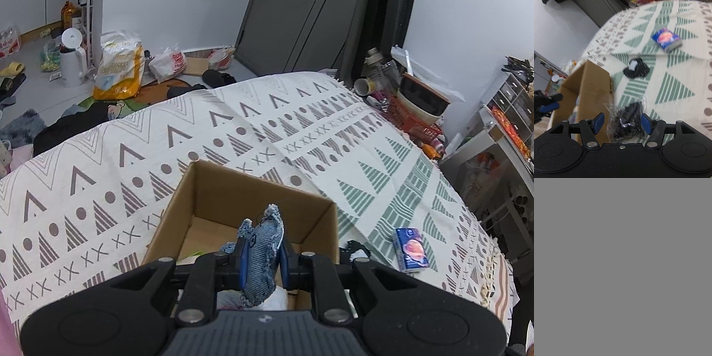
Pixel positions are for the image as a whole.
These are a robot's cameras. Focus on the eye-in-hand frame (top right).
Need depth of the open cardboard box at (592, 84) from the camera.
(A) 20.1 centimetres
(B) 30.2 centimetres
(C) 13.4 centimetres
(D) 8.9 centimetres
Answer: A
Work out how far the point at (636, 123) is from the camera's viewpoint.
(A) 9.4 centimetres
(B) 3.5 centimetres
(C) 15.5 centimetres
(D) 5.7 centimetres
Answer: C
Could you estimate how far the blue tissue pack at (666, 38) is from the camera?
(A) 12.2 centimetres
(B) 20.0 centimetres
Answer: B
